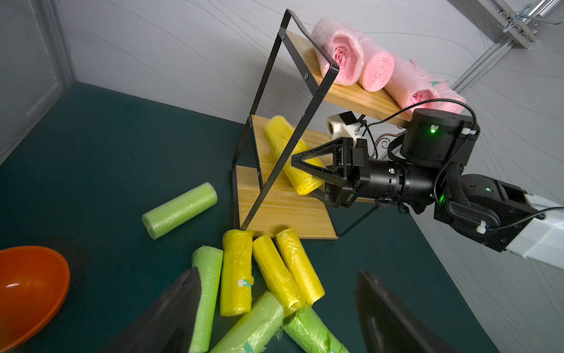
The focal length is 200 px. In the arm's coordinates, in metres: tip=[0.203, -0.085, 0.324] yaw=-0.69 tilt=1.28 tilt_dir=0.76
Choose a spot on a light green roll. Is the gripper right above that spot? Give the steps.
Light green roll: at (165, 217)
Where the gripper would land: (199, 350)
Gap right in the picture ≈ -0.112 m
Gap up in the picture ≈ 0.167 m
Picture right, in the arm's axes = (cos(yaw), sin(yaw)) = (cos(-0.69), sin(-0.69)) = (0.771, -0.637)
Picture up, in the arm's axes = (-sin(yaw), cos(yaw)) = (0.637, 0.771)
Move = gap right × picture right + gap up × picture up = -0.112 × (0.771, -0.637) + 0.167 × (0.637, 0.771) = (0.020, 0.200) m
New position = tip + move = (0.203, -0.085) + (0.020, 0.200) = (0.223, 0.115) m
Distance to move = √(0.020² + 0.200²) = 0.201 m
Lined up (within 0.02 m)? 0.201 ≥ 0.02, so no
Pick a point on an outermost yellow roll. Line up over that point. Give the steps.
Outermost yellow roll: at (288, 243)
Where the gripper would land: (199, 350)
Gap right in the picture ≈ 0.134 m
Gap up in the picture ≈ 0.163 m
Picture right, in the arm's axes = (cos(yaw), sin(yaw)) = (cos(-0.69), sin(-0.69)) = (0.771, -0.637)
Picture up, in the arm's axes = (-sin(yaw), cos(yaw)) = (0.637, 0.771)
Move = gap right × picture right + gap up × picture up = 0.134 × (0.771, -0.637) + 0.163 × (0.637, 0.771) = (0.207, 0.040) m
New position = tip + move = (0.203, -0.085) + (0.207, 0.040) = (0.410, -0.045) m
Distance to move = √(0.207² + 0.040²) = 0.211 m
Lined up already (within 0.02 m)? 0.211 ≥ 0.02, so no
